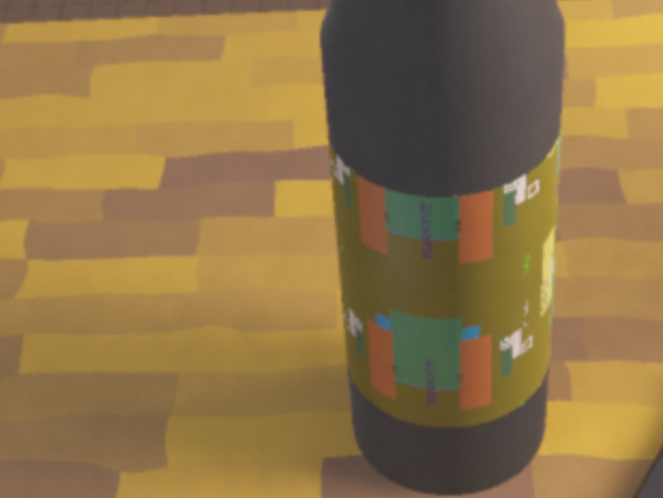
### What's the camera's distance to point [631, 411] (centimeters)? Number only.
60.6

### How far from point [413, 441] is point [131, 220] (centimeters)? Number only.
20.5

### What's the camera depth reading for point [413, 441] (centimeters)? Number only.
56.4

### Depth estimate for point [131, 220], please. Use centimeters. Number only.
70.7

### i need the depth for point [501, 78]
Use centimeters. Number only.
45.4

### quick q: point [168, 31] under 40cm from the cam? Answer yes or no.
No.

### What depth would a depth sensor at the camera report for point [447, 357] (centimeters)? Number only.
52.8

